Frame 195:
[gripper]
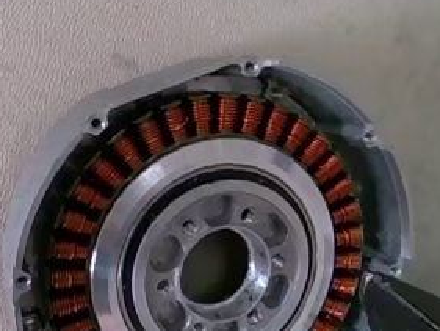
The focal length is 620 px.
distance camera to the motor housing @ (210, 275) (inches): 5.9
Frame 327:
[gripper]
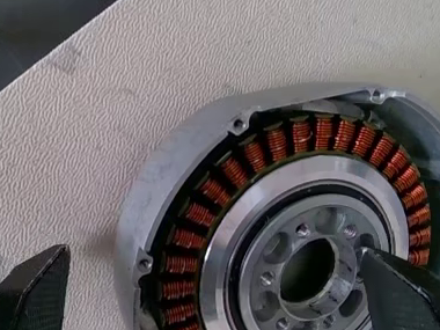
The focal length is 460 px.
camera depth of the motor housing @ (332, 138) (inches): 4.1
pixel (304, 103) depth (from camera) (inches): 4.0
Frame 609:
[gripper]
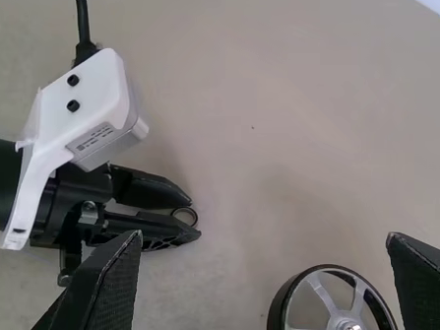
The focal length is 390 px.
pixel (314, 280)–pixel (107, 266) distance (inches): 6.1
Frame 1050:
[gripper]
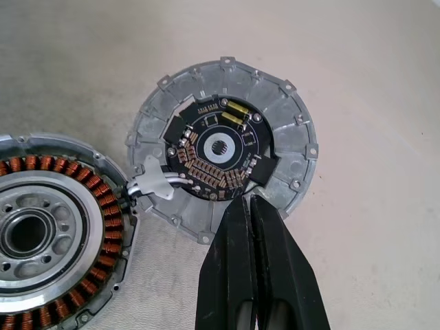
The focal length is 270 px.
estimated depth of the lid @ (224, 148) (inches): 5.0
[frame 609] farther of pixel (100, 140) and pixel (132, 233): pixel (100, 140)
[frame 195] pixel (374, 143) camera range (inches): 5.9
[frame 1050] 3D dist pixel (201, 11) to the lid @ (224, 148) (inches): 7.6
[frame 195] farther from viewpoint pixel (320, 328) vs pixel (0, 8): pixel (320, 328)
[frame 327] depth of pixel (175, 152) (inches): 4.0
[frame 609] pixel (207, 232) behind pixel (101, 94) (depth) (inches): 3.6
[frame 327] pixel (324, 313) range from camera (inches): 4.5
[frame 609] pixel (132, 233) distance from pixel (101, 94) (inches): 3.7
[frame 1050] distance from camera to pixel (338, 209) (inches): 8.2
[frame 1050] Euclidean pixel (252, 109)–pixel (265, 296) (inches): 3.5
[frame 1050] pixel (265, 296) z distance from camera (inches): 2.5
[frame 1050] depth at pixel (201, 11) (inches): 10.3
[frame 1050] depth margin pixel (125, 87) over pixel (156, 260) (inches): 1.7
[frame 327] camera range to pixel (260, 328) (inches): 4.3
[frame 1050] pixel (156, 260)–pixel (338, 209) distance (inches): 5.6
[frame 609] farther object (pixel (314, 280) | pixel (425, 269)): pixel (314, 280)
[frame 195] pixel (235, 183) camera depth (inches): 5.4
